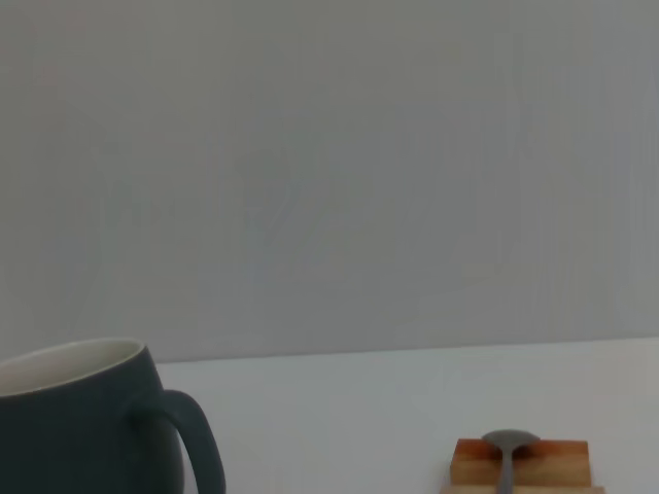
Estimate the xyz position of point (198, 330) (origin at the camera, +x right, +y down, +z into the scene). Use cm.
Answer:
(-12.5, 7.5, 56.6)

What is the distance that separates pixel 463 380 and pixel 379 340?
10.2 cm

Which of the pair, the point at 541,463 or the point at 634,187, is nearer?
the point at 541,463

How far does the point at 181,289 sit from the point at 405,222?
0.691ft

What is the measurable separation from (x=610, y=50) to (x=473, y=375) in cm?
24.7

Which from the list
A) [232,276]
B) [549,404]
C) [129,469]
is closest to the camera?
[129,469]

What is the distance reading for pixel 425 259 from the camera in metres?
0.50

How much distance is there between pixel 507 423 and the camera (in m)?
0.37

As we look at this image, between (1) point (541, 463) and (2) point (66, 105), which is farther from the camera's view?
(2) point (66, 105)

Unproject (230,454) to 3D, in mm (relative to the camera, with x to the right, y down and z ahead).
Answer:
(-64, 124, 377)

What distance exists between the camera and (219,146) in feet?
1.67

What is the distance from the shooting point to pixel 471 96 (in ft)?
1.52

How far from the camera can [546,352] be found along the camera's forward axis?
479 mm

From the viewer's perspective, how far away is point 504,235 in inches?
19.14

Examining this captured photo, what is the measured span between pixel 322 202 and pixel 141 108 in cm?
16.7

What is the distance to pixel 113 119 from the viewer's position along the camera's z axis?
52.0 centimetres

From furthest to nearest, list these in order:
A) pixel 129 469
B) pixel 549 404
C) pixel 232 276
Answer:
pixel 232 276 > pixel 549 404 > pixel 129 469

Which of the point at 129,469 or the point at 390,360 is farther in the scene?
the point at 390,360

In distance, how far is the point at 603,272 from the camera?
18.90 inches

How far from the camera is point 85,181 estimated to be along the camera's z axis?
0.54 metres

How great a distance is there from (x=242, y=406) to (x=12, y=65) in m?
0.34

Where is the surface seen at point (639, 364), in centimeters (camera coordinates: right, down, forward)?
(20.8, 8.0, 43.2)

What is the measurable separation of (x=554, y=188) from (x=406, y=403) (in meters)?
0.20
